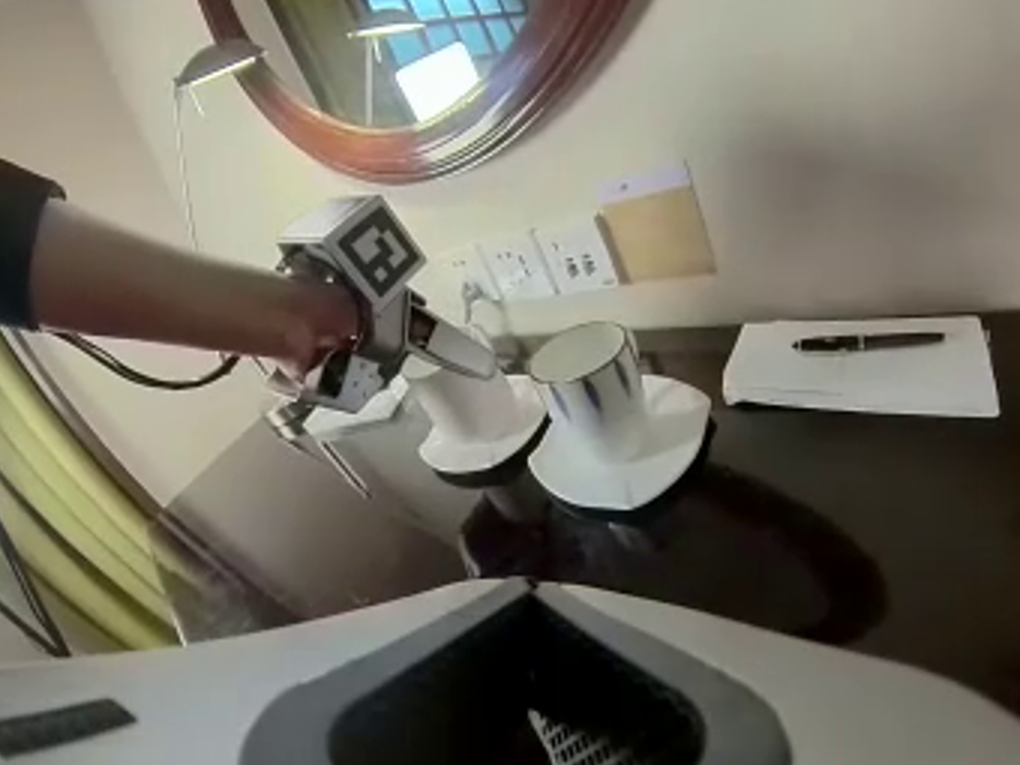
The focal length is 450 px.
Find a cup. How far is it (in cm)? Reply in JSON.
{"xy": [589, 379], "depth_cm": 29.4}
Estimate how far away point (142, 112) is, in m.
0.97
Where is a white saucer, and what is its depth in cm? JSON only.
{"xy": [568, 469], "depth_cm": 36.4}
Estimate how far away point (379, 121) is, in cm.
54.0
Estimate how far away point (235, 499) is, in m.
0.59
